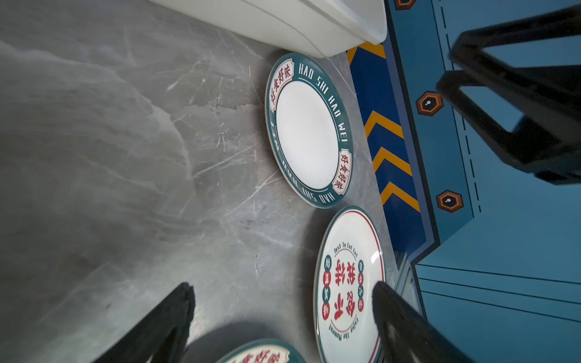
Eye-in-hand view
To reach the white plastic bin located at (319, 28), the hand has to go right.
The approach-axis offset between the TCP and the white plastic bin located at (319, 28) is 17.8 centimetres.
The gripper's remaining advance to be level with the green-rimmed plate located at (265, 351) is 2.6 centimetres.
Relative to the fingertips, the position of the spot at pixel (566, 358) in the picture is lower.
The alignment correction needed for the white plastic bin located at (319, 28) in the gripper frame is 3.9 centimetres right and 12.1 centimetres up.
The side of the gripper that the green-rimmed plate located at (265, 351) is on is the left.
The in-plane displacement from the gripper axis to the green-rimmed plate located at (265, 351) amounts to 1.3 centimetres left and 10.0 centimetres down.
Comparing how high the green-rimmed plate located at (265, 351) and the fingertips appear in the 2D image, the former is lower.
